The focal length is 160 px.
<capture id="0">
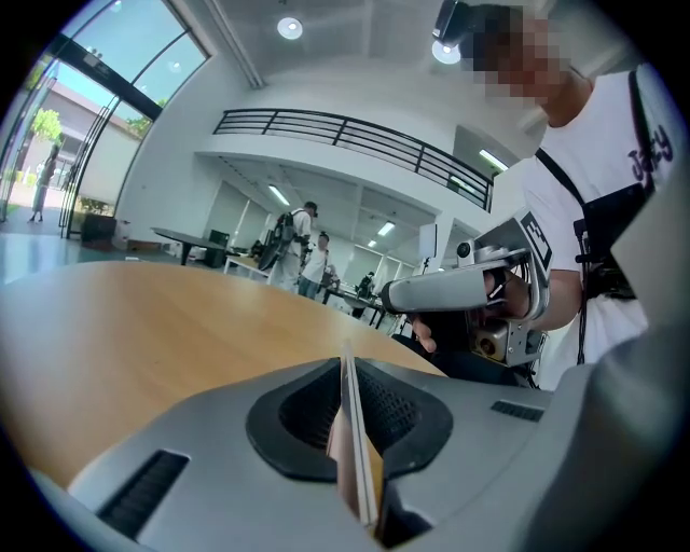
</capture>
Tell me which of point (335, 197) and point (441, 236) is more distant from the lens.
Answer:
Point (335, 197)
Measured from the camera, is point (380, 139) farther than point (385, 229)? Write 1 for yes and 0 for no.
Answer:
0
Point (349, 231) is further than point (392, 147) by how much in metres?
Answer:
2.99 m
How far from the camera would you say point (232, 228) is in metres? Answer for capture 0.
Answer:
4.44 m
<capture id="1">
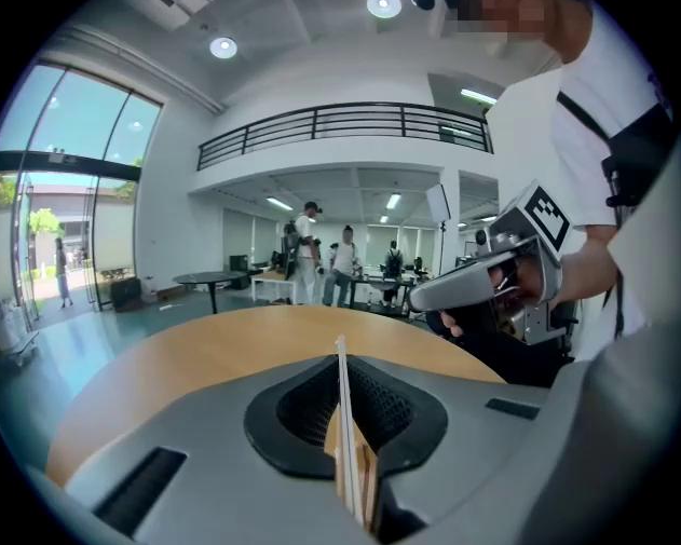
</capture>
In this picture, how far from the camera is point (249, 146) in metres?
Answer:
2.40 m
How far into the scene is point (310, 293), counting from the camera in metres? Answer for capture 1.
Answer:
2.30 m
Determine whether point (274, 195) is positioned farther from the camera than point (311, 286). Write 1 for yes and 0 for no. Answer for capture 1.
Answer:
1
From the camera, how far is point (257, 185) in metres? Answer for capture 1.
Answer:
3.23 m
